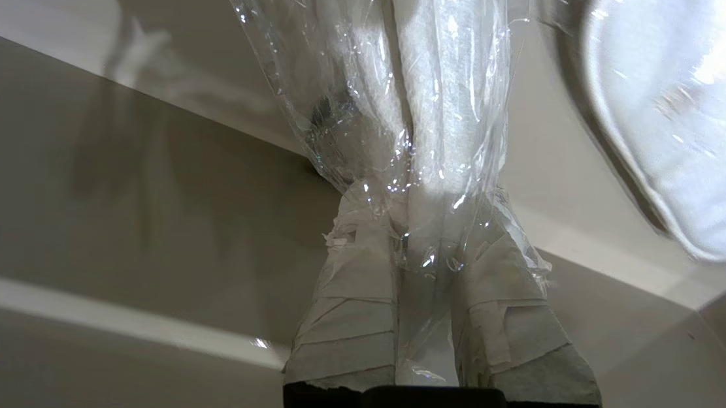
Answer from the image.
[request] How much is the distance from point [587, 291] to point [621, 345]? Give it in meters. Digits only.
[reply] 0.046
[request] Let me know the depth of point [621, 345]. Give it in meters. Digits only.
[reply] 0.297
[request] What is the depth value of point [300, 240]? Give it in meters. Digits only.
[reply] 0.226
